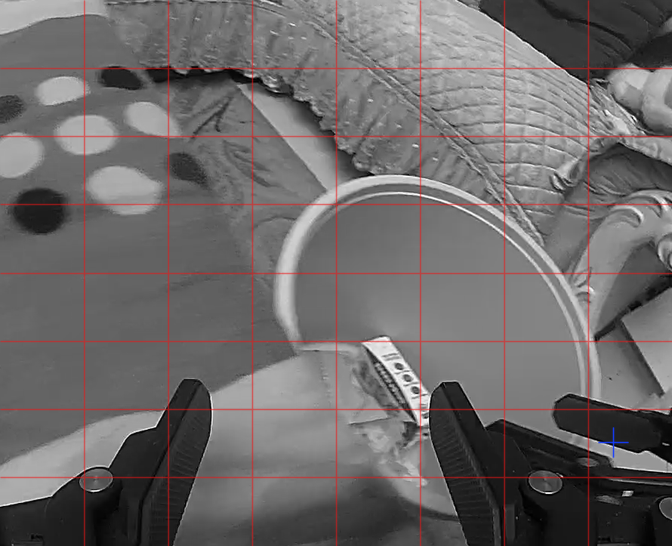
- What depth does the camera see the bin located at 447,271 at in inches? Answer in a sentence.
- Relative to the camera, the bin located at 447,271 sits at a depth of 17.0 inches.
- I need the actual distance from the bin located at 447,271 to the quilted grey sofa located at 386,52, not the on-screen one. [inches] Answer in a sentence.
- The vector from the bin located at 447,271 to the quilted grey sofa located at 386,52 has a length of 21.2 inches.
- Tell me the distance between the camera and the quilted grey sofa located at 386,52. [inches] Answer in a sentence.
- From where the picture was taken, the quilted grey sofa located at 386,52 is about 31.0 inches away.
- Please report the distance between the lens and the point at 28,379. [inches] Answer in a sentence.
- The distance between the camera and the point at 28,379 comes out to 5.3 inches.
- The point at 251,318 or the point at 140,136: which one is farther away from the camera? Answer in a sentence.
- Looking at the point at 251,318 and the point at 140,136, the one further back is the point at 140,136.
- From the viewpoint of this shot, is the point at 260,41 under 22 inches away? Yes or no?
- No
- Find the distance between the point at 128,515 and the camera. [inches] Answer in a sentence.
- From the lens, the point at 128,515 is about 2.7 inches away.
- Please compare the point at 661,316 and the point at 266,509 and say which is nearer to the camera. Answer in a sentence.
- Depth-wise, of the point at 661,316 and the point at 266,509, the nearer is the point at 266,509.
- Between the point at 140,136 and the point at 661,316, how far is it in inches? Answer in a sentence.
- Measured in 3D, the distance from the point at 661,316 to the point at 140,136 is 37.7 inches.
